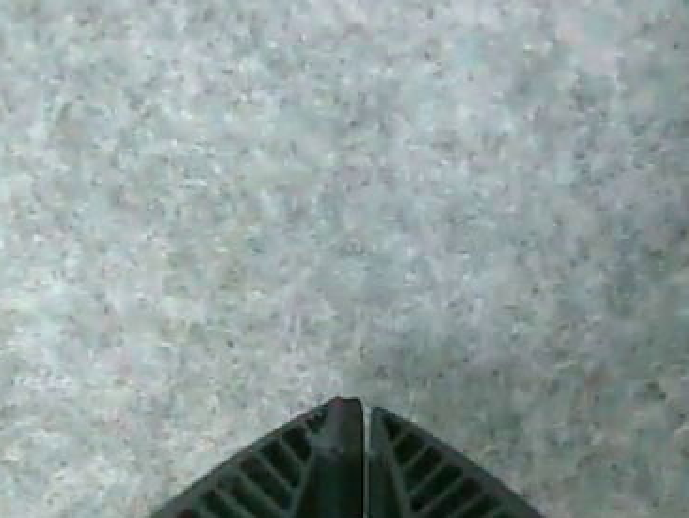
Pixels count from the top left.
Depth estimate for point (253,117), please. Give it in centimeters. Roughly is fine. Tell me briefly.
15 centimeters, roughly.
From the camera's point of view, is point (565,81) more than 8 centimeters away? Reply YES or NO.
YES
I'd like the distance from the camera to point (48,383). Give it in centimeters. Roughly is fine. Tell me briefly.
That's 14 centimeters.
